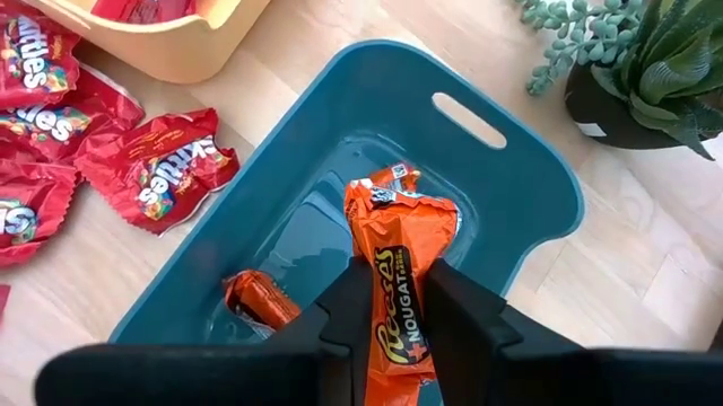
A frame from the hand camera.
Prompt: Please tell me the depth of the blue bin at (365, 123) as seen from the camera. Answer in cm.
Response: About 23.5cm.

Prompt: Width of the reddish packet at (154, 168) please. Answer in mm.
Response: About 66mm.

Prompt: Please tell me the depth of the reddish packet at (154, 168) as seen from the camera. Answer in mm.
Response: About 207mm.

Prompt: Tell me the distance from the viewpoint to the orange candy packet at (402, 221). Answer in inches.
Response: About 3.9in.

